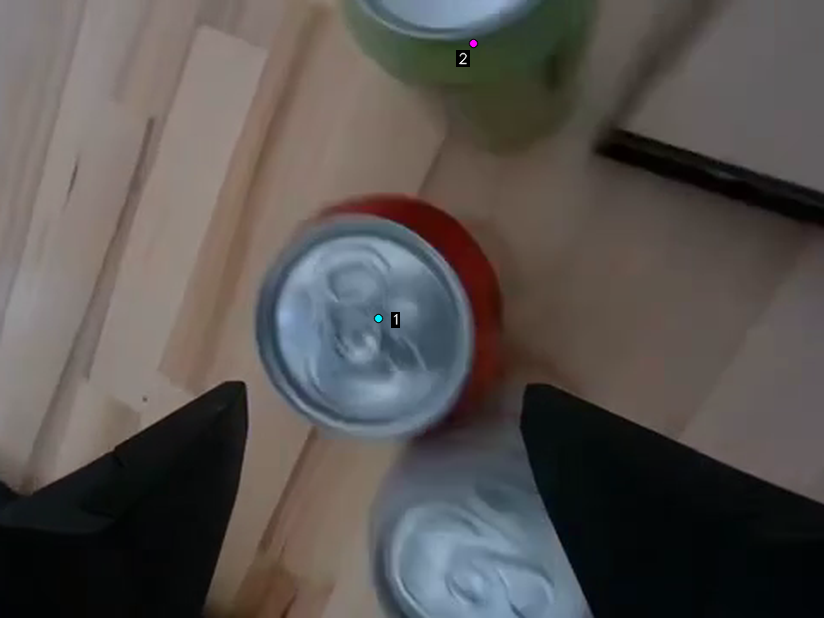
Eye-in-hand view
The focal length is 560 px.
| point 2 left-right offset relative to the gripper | 2.0 cm to the right. |
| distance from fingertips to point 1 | 3.5 cm. |
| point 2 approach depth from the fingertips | 4.2 cm. |
